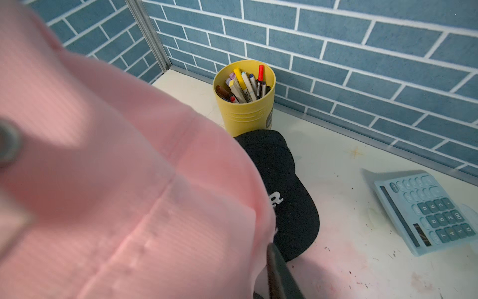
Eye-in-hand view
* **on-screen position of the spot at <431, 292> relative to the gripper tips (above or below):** below
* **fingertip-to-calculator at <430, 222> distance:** 388 mm
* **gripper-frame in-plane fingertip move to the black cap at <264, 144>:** 42 mm right; 37 mm down
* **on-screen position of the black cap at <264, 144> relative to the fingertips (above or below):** above
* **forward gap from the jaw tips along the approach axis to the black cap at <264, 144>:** 227 mm
